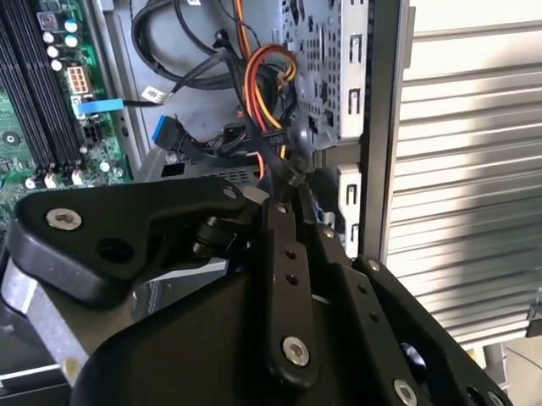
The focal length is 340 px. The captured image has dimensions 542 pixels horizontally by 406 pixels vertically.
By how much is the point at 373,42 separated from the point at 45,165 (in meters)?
0.272

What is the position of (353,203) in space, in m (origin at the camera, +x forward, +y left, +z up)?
(0.178, -0.044, -0.001)

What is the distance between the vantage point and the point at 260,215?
119 millimetres

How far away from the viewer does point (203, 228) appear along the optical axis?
4.19 inches

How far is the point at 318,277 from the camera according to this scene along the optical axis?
0.107 meters

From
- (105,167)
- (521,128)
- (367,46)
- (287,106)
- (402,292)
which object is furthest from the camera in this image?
(521,128)

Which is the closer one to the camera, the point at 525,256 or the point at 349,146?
the point at 349,146

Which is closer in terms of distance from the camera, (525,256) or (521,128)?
(521,128)

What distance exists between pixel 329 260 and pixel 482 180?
0.387 m

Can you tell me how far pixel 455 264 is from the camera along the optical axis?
17.86 inches

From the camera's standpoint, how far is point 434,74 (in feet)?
1.105

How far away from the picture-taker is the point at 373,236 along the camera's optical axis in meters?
0.185

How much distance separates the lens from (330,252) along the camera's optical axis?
114mm

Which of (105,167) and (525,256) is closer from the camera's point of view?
(105,167)

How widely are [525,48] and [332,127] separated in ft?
0.963

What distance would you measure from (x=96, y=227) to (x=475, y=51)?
39.1 cm

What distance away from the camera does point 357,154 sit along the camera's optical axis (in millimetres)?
167

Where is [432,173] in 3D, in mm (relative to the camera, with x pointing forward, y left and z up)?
(386, -188, 33)

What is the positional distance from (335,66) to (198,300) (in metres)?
0.136

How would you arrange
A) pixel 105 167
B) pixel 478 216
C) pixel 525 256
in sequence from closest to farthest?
pixel 105 167, pixel 478 216, pixel 525 256

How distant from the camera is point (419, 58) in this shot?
325mm

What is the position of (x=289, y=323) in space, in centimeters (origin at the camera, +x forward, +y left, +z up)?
(7.1, -0.4, -2.6)

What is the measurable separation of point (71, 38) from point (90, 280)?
0.255 meters
